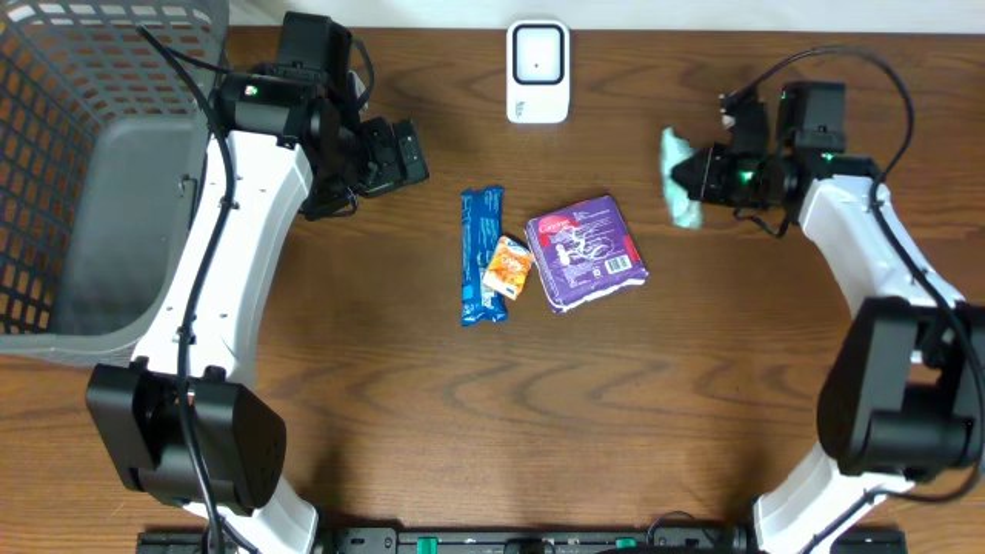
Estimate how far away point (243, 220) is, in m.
0.471
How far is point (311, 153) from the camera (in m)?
0.533
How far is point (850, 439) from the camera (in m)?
0.487
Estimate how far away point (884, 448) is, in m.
0.481
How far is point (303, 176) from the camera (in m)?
0.519
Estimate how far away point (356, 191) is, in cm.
68.6
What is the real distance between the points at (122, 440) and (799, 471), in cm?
53.5
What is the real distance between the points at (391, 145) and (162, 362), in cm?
32.7
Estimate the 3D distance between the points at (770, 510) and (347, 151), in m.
0.518
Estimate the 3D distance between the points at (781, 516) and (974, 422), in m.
0.216
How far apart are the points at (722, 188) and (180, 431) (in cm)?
60.8
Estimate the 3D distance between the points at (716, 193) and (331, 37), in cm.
45.0
